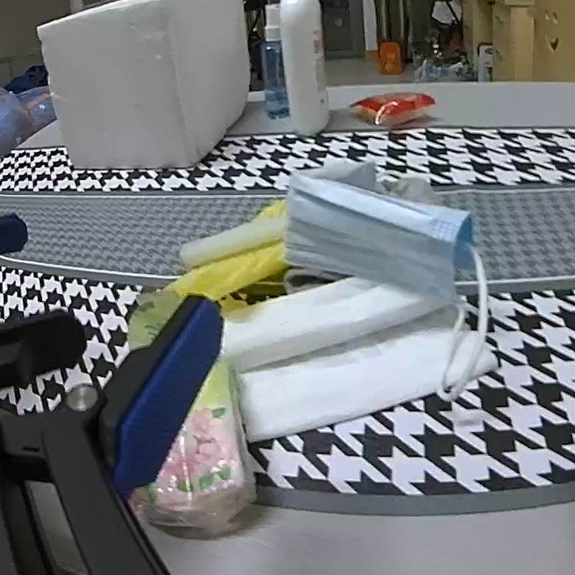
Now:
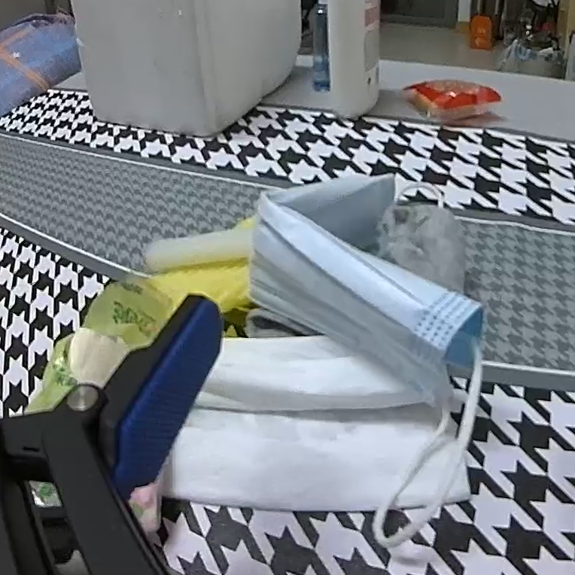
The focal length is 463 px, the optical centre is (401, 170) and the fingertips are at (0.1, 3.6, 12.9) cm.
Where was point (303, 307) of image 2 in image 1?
[335, 255]
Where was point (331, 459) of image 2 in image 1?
[386, 367]
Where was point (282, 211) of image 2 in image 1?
[314, 180]
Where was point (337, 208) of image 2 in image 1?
[346, 180]
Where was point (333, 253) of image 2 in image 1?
[361, 199]
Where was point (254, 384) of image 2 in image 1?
[308, 329]
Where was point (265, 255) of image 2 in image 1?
[302, 219]
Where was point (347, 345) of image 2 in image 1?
[373, 278]
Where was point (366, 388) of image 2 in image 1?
[399, 305]
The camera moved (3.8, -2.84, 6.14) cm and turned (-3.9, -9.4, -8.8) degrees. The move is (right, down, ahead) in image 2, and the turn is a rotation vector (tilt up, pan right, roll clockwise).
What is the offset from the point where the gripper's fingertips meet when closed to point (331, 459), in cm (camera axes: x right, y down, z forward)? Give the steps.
In image 1: (386, 367)
Lens distortion: too large to triangulate
Depth ≈ 14.2 cm
Right of the camera ≈ -2.5 cm
Down from the camera ≈ 10.4 cm
From the fingertips = (right, down, depth) − fingertips = (-2.5, 10.4, 14.2) − (0.1, 3.6, 12.9) = (-2.6, 6.8, 1.3) cm
Between the fingers? no
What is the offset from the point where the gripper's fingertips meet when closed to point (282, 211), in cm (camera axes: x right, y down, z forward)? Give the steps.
In image 1: (314, 180)
Lens distortion: small
With the camera's turn undone = (314, 180) rotated by (3.9, 9.4, 8.8) degrees = (393, 141)
Shift in x = 393 − 282 = 111 px
Pixels from centre = 393 − 401 = -8 px
Depth = (focal length × move right − pixels from centre × move ahead) / shift = (463 × 3.8 − (-8) × 6.14) / 111 = (1759.4 − (-49.12)) / 111 = 1808.52 / 111 = 16.3 cm
Right of the camera = (x − centre x) × depth / focal length = (282 − 401) × 16.3 / 463 = -4.2 cm
Down from the camera = (y − centre y) × depth / focal length = (211 − 170) × 16.3 / 463 = 1.4 cm
From the fingertips = (right, down, depth) − fingertips = (-4.2, 1.4, 16.3) − (0.1, 3.6, 12.9) = (-4.3, -2.2, 3.4) cm
Between the fingers? no
